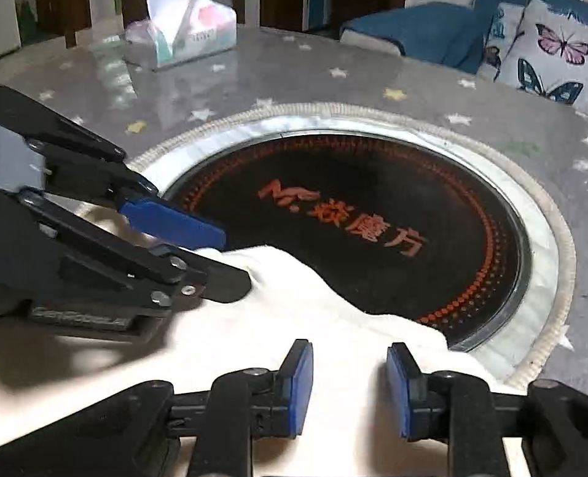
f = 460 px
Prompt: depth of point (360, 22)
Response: 1234 millimetres

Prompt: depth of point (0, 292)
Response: 106 millimetres

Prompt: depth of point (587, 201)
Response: 288 millimetres

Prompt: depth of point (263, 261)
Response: 229 millimetres

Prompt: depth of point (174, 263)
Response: 175 millimetres

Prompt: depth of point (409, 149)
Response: 347 millimetres

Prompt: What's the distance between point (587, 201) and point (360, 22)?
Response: 1128 millimetres

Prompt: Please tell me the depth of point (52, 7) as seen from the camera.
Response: 3499 millimetres

